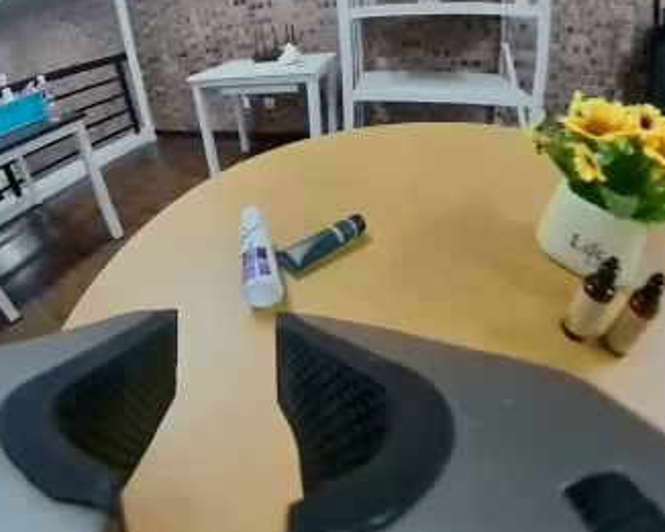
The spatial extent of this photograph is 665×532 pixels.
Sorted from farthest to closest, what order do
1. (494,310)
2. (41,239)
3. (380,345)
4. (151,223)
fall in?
(41,239), (151,223), (494,310), (380,345)

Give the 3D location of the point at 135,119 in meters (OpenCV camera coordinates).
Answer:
(-2.042, -1.473, 2.513)

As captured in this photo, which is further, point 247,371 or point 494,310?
point 494,310

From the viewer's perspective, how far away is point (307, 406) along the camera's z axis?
0.102 meters

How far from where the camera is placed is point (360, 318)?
0.310 metres

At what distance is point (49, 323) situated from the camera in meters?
1.059

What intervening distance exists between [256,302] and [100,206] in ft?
5.227

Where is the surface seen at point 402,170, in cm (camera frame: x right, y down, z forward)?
(12.5, -15.6, 52.3)

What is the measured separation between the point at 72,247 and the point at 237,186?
5.370 feet

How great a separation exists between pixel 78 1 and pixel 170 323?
417.3cm

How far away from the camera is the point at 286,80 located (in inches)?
54.70

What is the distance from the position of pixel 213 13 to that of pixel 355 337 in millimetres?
2774

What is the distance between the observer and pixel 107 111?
89.88 inches

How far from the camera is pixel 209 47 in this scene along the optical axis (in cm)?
199.4

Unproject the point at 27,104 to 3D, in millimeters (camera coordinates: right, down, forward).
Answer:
(-1428, -674, 841)

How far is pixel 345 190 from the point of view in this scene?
0.477m

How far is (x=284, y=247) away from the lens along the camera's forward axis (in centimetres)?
38.0

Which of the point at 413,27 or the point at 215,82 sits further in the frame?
the point at 413,27

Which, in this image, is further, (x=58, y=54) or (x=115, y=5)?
(x=58, y=54)

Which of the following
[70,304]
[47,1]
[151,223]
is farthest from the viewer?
[47,1]

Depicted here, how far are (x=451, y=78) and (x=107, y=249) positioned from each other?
227.8cm

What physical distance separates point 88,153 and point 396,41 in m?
2.051

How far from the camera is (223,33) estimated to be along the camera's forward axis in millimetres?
1891
